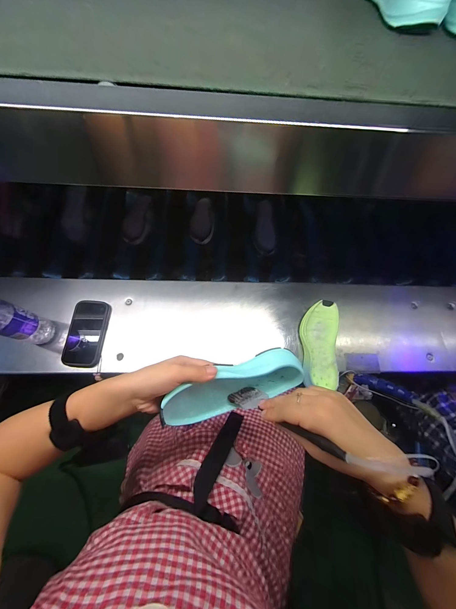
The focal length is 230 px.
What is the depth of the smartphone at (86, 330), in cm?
56.9
